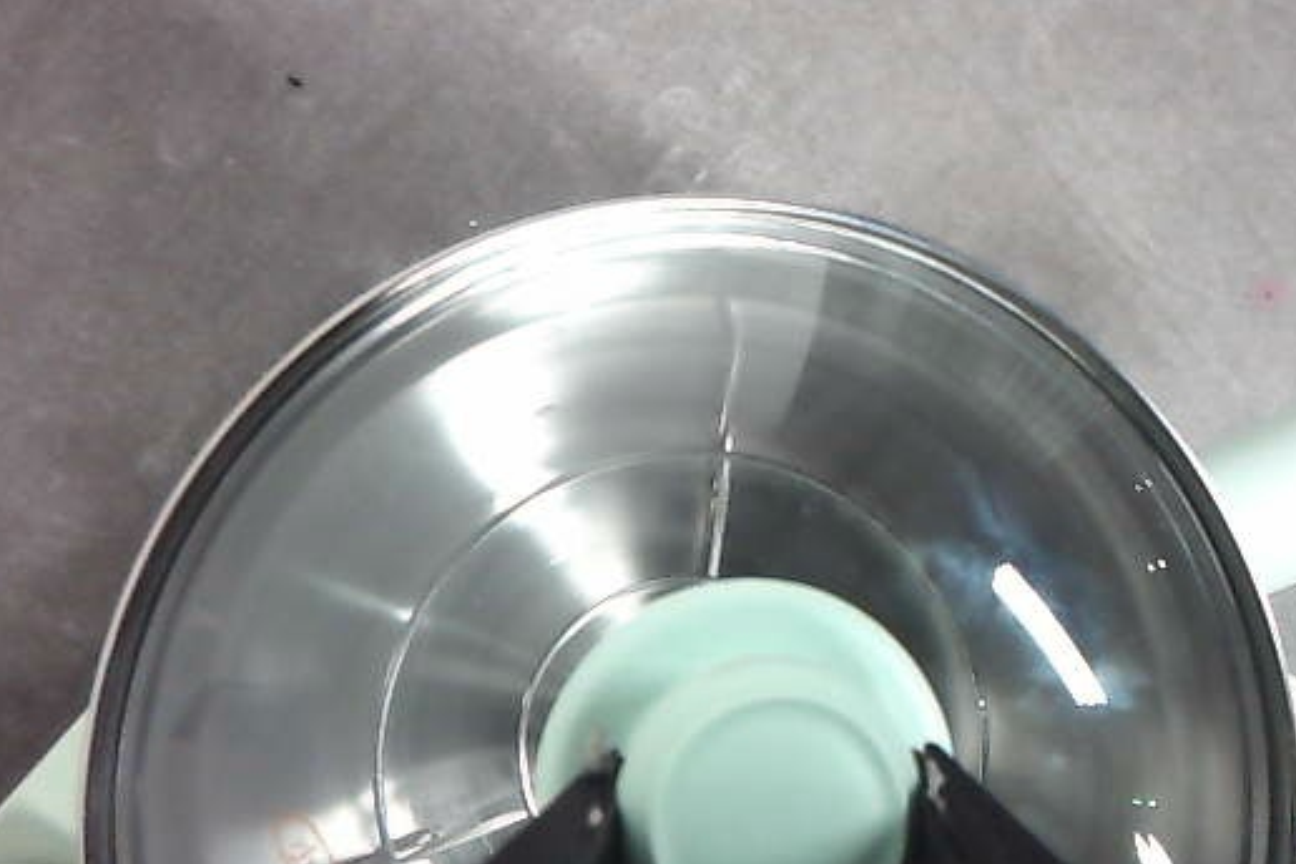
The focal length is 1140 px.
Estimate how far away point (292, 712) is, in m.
0.158
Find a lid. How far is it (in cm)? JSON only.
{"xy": [732, 493], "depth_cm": 18.3}
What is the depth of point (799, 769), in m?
0.106
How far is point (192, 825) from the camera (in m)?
0.147
